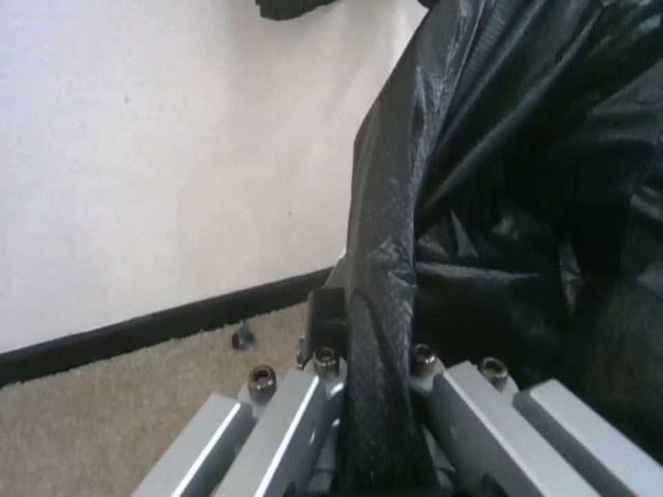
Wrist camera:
Quick one: depth of the spot at x=525, y=30?
approximately 13.9 cm
At what distance from the camera does the spot at x=425, y=63 appear?
approximately 12.4 cm
How far does the spot at x=127, y=362 sit from the spot at x=425, y=63?
approximately 60.4 cm
Say whether the spot at x=282, y=190 is located less than 20 cm from the camera that shot this. True or false?
false
Does the gap between the lens and the spot at x=559, y=419 exceed 10 cm? True or false?
false
